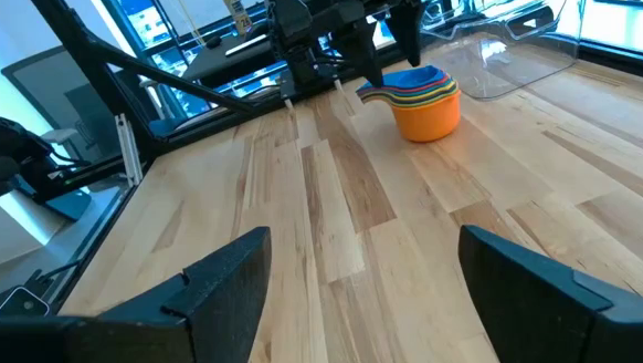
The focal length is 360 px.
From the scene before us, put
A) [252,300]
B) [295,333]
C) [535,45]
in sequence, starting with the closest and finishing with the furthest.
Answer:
1. [252,300]
2. [295,333]
3. [535,45]

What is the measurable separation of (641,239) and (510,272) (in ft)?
0.80

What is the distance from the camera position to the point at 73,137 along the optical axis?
5.944 ft

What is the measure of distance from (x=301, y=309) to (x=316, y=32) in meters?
0.27

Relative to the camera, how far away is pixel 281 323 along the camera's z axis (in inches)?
11.72

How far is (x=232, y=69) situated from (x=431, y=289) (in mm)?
962

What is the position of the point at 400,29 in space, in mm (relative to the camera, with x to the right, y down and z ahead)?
(102, -195, 453)

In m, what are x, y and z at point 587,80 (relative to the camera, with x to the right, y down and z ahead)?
(0.327, -0.124, 0.422)

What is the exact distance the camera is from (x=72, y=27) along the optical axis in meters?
0.63

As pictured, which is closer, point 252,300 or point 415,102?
point 252,300

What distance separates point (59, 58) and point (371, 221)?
2284mm

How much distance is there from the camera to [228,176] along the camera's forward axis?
56.9cm

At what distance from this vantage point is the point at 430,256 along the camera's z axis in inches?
11.68

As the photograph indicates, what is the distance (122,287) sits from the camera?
1.391ft

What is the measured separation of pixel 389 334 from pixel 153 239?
1.194 ft

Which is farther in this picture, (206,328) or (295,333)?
(295,333)

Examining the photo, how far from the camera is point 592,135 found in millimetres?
341

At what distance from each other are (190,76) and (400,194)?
2.934ft

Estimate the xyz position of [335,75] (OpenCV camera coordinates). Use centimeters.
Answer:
(2.8, -21.2, 71.5)

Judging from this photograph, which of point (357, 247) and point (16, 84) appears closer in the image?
point (357, 247)

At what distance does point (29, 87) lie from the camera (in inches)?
74.75

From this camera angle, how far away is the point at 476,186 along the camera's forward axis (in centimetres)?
34.4

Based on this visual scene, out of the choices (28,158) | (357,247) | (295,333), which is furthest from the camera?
(28,158)
